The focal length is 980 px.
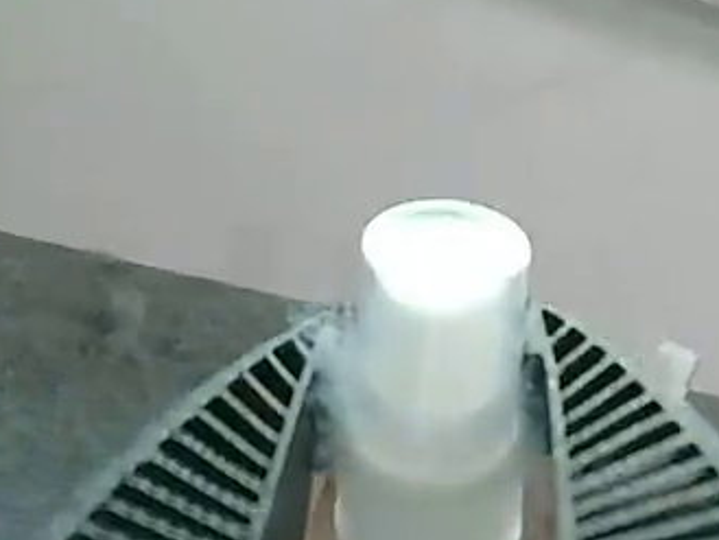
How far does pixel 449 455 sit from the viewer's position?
0.398 feet

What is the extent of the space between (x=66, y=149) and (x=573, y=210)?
0.272 meters

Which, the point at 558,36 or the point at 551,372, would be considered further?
the point at 558,36

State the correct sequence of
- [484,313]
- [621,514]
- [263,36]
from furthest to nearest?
[263,36]
[484,313]
[621,514]

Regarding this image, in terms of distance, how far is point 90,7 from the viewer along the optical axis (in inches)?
18.29

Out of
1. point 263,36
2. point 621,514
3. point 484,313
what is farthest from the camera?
point 263,36

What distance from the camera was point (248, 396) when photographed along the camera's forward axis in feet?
0.394

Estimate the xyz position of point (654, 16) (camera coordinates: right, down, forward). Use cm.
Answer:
(14.9, -12.8, 48.7)

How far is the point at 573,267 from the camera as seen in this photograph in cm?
56.4

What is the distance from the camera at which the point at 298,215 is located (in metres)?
0.532

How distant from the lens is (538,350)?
0.121 metres

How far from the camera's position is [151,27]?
0.472m

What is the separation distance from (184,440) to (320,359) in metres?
0.024

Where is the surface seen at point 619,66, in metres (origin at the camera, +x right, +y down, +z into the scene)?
(0.135, -0.105, 0.500)

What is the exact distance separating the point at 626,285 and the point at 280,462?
19.45 inches

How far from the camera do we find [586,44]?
1.616 feet

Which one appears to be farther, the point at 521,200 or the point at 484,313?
the point at 521,200

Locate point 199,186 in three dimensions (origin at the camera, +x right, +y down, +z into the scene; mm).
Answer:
(-84, -44, 519)

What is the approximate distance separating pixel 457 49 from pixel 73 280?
23.0 centimetres

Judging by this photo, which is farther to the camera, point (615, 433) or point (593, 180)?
point (593, 180)

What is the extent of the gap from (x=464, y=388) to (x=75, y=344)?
39.3 centimetres

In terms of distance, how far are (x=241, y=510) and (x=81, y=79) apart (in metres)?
0.419

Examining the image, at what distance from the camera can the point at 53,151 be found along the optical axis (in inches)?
19.79
